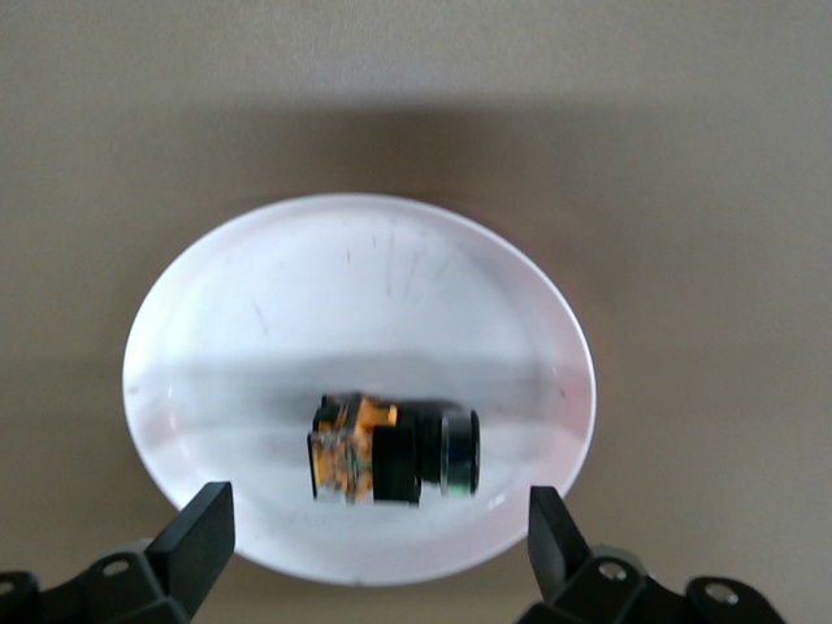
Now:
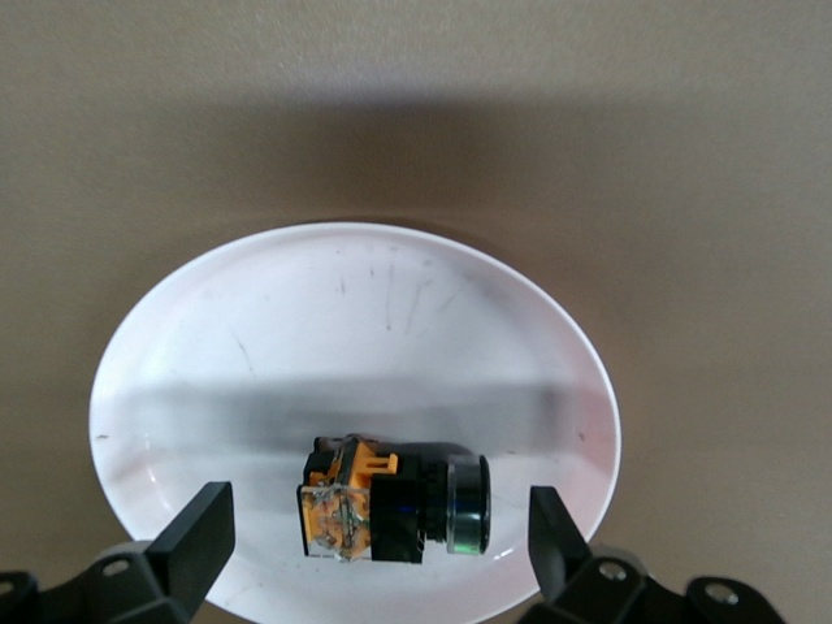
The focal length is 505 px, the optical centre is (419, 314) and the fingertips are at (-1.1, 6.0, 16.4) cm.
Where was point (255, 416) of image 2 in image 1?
[268, 375]
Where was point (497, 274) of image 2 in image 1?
[486, 243]
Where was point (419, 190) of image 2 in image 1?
[416, 168]
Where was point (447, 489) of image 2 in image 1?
[441, 439]
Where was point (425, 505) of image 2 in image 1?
[421, 452]
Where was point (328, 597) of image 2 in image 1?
[333, 543]
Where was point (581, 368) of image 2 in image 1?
[561, 331]
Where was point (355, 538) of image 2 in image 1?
[359, 482]
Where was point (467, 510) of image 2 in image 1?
[459, 457]
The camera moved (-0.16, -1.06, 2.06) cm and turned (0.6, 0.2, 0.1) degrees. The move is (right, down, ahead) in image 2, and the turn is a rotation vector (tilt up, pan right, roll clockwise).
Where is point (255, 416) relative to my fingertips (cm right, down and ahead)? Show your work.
Same point in image 1: (268, 375)
Lens distortion: small
Without the rotation = (268, 375) rotated by (-0.6, -0.2, -0.1) degrees = (266, 381)
Parallax in y = 381 − 416 = -35 px
Pixels from centre = 381 − 314 = 67 px
Depth = (focal length × move down − pixels from centre × move ahead) / parallax = (505 × (-1.06) − 67 × 2.06) / (-35) = (-535.3 − 138.02) / (-35) = -673.32 / (-35) = 19.2 cm
Right of the camera = (x − centre x) × depth / focal length = (255 − 419) × 19.2 / 505 = -6.2 cm
Down from the camera = (y − centre y) × depth / focal length = (416 − 314) × 19.2 / 505 = 3.9 cm
From the fingertips = (right, down, depth) − fingertips = (-6.2, 3.9, 19.2) − (-1.1, 6.0, 16.4) = (-5.1, -2.1, 2.8) cm
Between the fingers? no
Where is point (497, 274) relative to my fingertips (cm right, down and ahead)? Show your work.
Same point in image 1: (486, 243)
Lens distortion: small
Without the rotation = (486, 243) rotated by (-0.6, -0.2, -0.1) degrees = (484, 248)
Parallax in y = 248 − 274 = -26 px
Pixels from centre = 248 − 314 = -66 px
Depth = (focal length × move down − pixels from centre × move ahead) / parallax = (505 × (-1.06) − (-66) × 2.06) / (-26) = (-535.3 − (-135.96)) / (-26) = -399.34 / (-26) = 15.4 cm
Right of the camera = (x − centre x) × depth / focal length = (497 − 419) × 15.4 / 505 = 2.4 cm
Down from the camera = (y − centre y) × depth / focal length = (274 − 314) × 15.4 / 505 = -1.2 cm
From the fingertips = (right, down, depth) − fingertips = (2.4, -1.2, 15.4) − (-1.1, 6.0, 16.4) = (3.5, -7.2, -1.0) cm
Between the fingers? no
